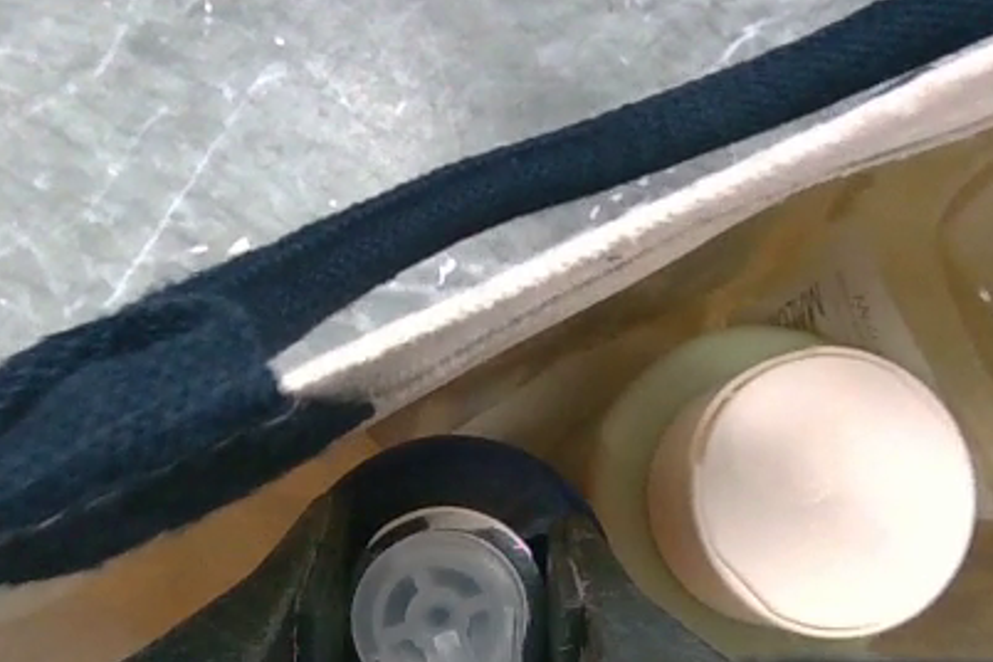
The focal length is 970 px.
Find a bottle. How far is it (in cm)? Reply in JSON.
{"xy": [784, 480], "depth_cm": 15.5}
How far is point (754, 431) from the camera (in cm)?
15.7
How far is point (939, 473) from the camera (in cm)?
15.6
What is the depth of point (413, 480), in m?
0.158
